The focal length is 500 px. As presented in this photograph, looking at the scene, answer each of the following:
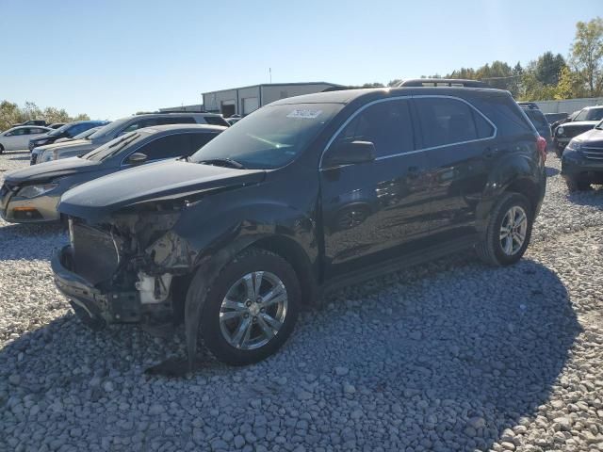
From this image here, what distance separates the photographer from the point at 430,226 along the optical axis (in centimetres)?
471

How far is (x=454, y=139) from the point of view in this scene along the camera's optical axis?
493cm

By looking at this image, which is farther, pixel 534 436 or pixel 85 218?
pixel 85 218

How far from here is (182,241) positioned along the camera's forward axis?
3252 millimetres

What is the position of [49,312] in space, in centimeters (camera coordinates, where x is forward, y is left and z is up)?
(464, 234, -80)

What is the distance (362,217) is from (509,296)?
70.6 inches

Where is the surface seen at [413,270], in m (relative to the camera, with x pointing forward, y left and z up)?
(5.53, -1.24, -0.50)

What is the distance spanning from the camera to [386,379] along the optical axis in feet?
11.3

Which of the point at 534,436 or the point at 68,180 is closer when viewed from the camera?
the point at 534,436

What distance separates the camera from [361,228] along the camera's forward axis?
413 centimetres

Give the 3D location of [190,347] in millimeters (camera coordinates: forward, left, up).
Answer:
(3355, 743, -813)

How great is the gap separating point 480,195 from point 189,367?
335 centimetres

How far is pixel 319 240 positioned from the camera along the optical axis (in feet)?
12.8

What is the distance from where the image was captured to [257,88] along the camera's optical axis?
38.7m

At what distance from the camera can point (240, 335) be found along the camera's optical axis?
11.6 feet

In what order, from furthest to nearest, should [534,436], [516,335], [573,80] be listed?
[573,80] → [516,335] → [534,436]

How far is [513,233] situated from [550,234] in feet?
5.88

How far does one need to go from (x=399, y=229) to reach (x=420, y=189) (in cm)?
43

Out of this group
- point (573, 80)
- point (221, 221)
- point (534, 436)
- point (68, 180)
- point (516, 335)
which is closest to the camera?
point (534, 436)

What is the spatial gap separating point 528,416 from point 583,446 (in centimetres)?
33

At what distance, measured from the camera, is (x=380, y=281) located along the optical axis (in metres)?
5.24

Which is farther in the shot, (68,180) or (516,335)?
(68,180)

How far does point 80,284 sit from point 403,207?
2.68 metres
